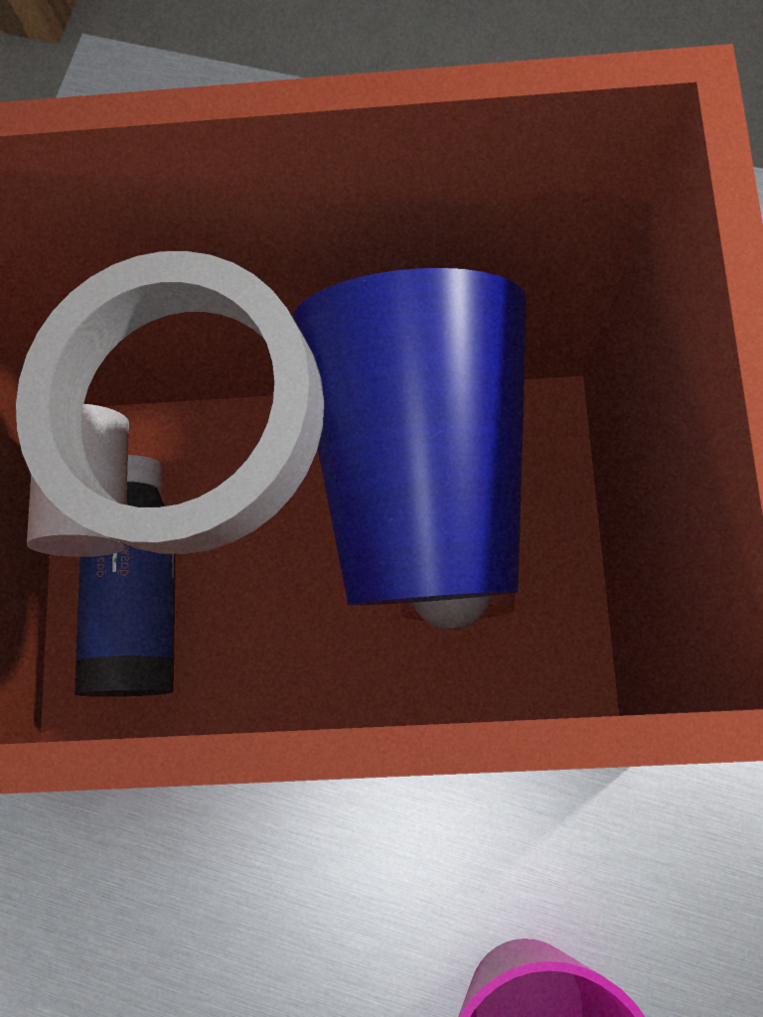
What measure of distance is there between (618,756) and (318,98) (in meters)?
0.201

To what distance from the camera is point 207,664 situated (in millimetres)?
449

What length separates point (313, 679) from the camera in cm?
44.5

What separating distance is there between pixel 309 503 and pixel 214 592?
0.065m

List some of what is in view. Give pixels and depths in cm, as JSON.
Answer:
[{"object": "cup", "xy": [421, 431], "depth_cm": 29.8}]

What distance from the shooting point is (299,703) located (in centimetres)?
44.2

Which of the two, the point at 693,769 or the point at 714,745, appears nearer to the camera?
the point at 714,745

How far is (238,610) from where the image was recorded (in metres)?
0.455

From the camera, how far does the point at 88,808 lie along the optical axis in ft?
1.439

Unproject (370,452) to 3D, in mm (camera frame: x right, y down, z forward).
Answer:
(-4, -18, 302)

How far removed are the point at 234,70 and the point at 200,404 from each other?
0.209 meters

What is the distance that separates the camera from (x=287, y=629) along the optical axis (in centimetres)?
45.1

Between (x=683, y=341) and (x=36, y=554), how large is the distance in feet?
1.044

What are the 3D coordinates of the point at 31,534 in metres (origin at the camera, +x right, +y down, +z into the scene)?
(-0.148, 0.011, 0.389)

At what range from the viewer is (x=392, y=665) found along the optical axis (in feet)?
1.456

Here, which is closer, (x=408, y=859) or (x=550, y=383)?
(x=408, y=859)

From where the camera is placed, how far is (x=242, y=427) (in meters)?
0.479

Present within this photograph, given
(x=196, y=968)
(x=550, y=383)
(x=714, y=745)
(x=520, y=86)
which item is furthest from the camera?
(x=550, y=383)
